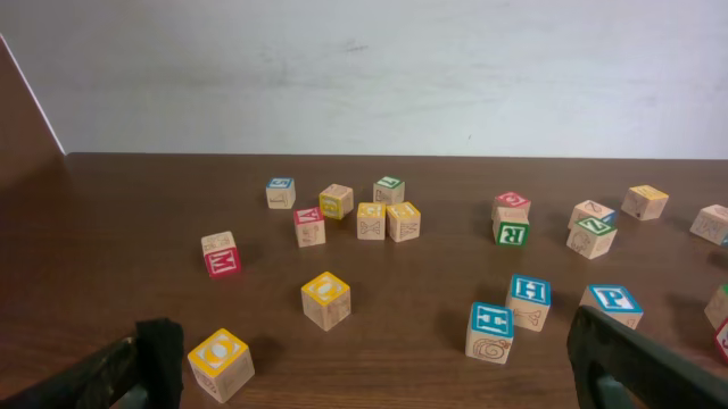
Q1. How far away does the cube seen at (489, 339) sit from the point where this was shot?
A) 45.0cm B) 16.0cm C) 26.8cm D) 75.5cm
A1. C

Q2. i wonder if the cube seen at (489, 339) is wider than 1cm
A) Yes B) No
A2. A

Q3. How far do you reckon the cube seen at (489, 339) is from the block seen at (221, 361)?
A) 4.8cm B) 37.4cm C) 18.9cm D) 9.6cm
A3. C

